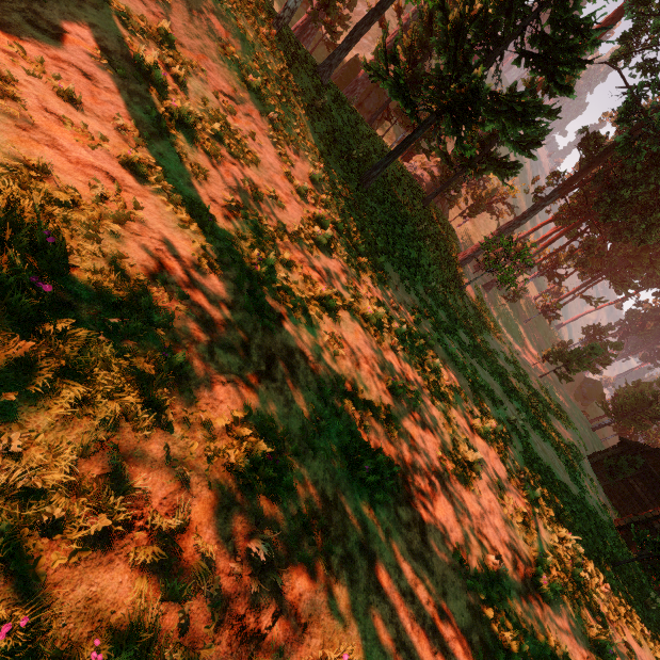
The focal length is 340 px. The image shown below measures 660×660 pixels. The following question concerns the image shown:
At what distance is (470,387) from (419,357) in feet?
11.6

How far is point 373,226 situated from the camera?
1621 cm

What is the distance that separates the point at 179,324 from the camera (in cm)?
441

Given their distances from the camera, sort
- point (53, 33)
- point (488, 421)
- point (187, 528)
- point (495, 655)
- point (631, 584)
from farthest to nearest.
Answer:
point (631, 584) > point (488, 421) > point (53, 33) > point (495, 655) > point (187, 528)

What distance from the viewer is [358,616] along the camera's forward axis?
13.1ft

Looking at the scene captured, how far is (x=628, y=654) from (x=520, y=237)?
140ft

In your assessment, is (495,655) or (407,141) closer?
(495,655)

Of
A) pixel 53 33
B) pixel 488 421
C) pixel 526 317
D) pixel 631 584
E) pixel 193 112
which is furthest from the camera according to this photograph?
pixel 526 317

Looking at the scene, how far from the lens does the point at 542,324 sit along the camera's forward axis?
58.2 meters

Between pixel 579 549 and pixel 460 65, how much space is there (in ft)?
63.2

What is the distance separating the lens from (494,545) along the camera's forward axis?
7.94 m

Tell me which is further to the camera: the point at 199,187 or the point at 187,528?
the point at 199,187

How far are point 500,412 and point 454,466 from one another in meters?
8.15

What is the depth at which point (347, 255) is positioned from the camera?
12.2m

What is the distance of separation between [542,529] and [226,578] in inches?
455

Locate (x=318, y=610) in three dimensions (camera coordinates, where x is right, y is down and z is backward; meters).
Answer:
(-0.12, 2.95, -3.57)

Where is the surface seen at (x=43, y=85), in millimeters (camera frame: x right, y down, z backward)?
(-4596, -3911, -5417)

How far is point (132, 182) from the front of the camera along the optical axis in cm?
564

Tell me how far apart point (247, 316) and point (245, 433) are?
235 centimetres

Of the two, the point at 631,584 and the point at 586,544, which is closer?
the point at 586,544

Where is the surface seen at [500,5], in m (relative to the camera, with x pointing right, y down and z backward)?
(6.83, -12.99, -13.83)

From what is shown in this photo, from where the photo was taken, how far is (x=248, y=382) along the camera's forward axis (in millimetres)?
4824

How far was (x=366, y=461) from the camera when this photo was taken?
19.0 ft
